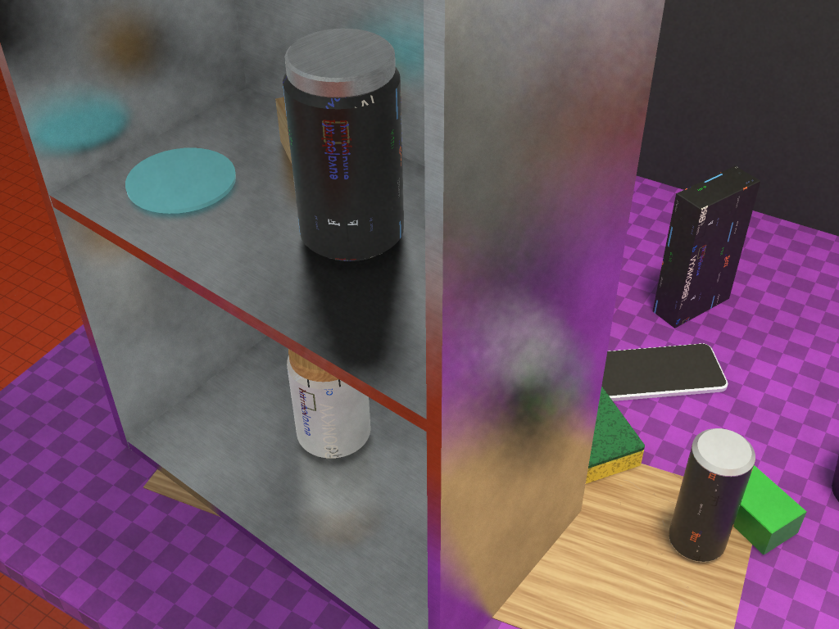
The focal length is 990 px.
What's the distance to the coaster near (180, 180) from the camera position?
81.8 cm
What's the distance to the jar near (346, 142) from the camera position?
66.7 cm
What's the distance to the phone near (662, 372) from the camera position?
109.1 cm
What's the distance to the spot at (541, 391) from the camera position?
73.4 cm
What's the distance to the spot at (184, 338) from the camera position?
102.2 cm
